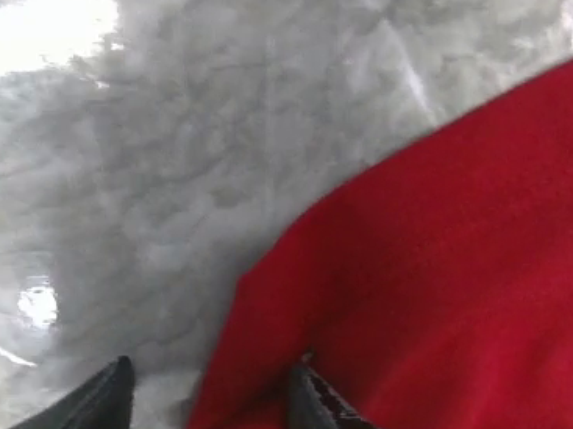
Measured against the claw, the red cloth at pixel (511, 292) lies right.
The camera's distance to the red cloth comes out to 13.4 cm.
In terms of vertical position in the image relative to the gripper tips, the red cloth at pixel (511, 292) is further up.
